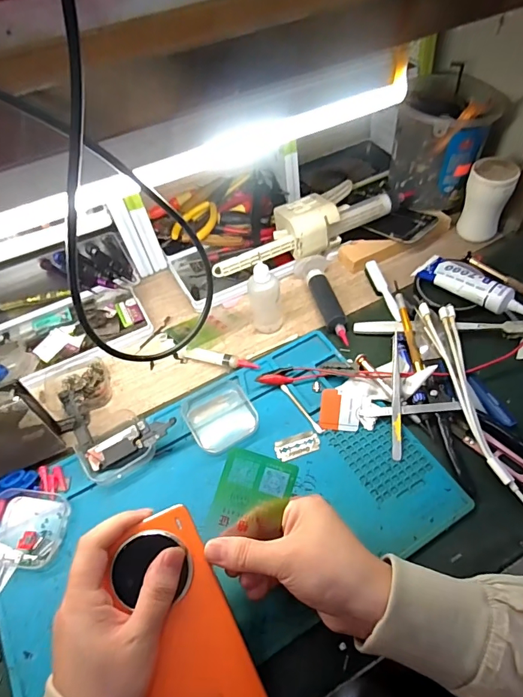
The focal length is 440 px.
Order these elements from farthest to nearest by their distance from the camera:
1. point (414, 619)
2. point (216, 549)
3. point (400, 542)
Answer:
point (400, 542) → point (216, 549) → point (414, 619)

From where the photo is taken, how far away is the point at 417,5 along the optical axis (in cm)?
31.6

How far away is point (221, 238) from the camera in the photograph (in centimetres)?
59.7

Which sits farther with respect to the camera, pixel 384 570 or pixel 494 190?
pixel 494 190

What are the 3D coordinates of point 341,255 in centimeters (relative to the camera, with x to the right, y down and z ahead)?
(10.4, -11.7, 57.5)

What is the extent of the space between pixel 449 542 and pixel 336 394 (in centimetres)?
16.9

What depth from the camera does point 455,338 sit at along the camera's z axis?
0.45m

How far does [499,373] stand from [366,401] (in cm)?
14.8

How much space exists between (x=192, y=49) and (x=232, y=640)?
0.37 metres

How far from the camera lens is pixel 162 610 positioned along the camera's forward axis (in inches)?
10.74

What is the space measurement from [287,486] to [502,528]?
191mm

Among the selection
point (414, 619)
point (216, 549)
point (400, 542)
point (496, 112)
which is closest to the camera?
point (414, 619)

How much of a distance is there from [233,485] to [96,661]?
5.26 inches

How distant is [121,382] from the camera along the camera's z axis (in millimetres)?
496

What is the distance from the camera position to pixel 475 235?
0.57 metres

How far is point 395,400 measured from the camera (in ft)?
1.36

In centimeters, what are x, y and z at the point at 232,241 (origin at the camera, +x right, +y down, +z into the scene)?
(-3.5, -13.5, 59.6)

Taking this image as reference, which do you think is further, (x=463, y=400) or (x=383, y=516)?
(x=463, y=400)

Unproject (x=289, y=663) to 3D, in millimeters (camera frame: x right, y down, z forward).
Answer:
(20, 233, 294)

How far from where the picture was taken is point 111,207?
0.53 m

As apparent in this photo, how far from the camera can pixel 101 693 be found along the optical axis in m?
0.24

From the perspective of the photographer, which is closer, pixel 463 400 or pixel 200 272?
pixel 463 400

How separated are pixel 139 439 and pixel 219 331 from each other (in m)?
0.17
